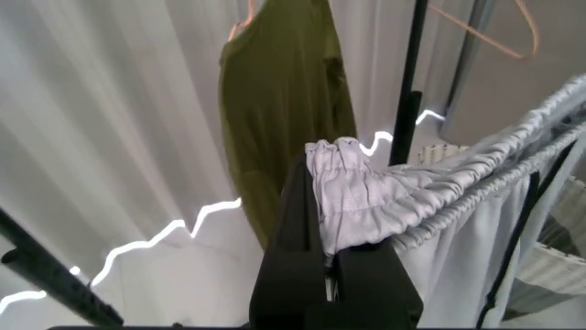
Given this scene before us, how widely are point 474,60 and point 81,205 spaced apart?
182.6 cm

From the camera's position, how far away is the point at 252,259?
3.916 ft

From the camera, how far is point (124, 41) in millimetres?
851

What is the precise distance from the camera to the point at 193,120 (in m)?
1.104

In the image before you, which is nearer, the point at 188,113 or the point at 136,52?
the point at 136,52

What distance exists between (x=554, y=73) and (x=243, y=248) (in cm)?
145.4

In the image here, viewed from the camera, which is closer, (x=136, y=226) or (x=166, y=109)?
(x=166, y=109)

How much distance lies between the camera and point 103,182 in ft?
3.489

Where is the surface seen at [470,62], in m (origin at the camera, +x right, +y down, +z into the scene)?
(0.888, -0.508, 1.469)

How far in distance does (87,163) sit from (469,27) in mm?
1729

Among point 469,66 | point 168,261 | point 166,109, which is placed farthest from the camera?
point 469,66

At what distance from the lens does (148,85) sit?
0.955m

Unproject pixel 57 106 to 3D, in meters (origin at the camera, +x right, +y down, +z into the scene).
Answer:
(-0.681, -0.170, 0.859)

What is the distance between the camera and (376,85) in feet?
4.855

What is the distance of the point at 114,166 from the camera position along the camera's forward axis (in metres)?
1.052

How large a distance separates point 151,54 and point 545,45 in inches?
58.60

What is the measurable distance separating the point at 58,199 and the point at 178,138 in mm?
447

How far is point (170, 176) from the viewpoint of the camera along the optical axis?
118.7 centimetres

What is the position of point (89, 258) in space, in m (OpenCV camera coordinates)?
(-0.804, 0.370, 1.175)

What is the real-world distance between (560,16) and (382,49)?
0.651m

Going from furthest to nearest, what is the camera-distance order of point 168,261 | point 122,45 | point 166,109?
point 168,261 > point 166,109 > point 122,45

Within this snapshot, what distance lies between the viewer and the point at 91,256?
1.180 meters

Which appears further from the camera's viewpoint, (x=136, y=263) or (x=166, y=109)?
(x=136, y=263)
